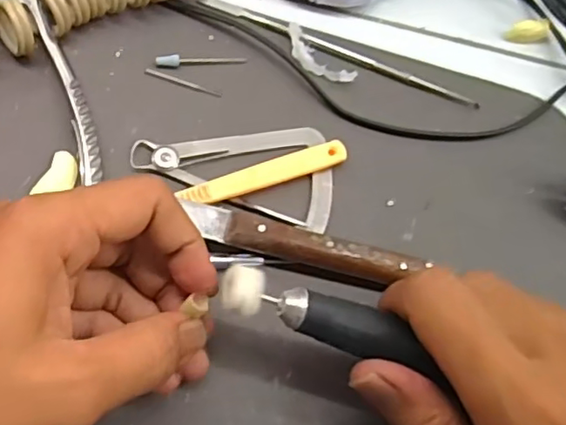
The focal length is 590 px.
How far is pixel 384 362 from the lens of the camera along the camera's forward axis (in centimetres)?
23.6

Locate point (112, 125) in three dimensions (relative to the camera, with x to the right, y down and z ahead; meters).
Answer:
(-0.086, -0.044, 0.289)

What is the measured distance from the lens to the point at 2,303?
17.5 centimetres

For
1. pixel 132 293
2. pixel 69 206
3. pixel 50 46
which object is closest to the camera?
pixel 69 206

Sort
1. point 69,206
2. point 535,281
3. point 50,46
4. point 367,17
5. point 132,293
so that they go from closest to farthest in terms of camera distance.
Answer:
point 69,206, point 132,293, point 50,46, point 535,281, point 367,17

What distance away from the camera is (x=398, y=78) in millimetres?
337

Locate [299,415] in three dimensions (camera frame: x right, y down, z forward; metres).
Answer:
(0.004, 0.083, 0.264)

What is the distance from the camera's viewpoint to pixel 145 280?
246 millimetres

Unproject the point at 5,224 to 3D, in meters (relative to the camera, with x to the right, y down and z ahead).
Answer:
(-0.093, 0.004, 0.187)

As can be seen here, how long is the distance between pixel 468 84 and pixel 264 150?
123mm

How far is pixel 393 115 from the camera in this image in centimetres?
32.6

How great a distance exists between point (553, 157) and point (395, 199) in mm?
90

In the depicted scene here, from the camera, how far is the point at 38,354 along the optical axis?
177mm

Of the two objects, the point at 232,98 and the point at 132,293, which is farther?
the point at 232,98

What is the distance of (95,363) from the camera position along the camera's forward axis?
18.7 cm

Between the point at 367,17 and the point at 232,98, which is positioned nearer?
the point at 232,98

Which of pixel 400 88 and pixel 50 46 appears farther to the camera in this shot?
pixel 400 88

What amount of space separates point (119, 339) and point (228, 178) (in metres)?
0.105

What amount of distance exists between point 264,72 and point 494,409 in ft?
0.623

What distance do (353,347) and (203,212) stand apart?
89 mm

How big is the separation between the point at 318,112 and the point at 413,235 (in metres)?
0.077

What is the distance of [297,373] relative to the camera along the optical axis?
0.270m

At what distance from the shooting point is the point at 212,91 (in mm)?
310
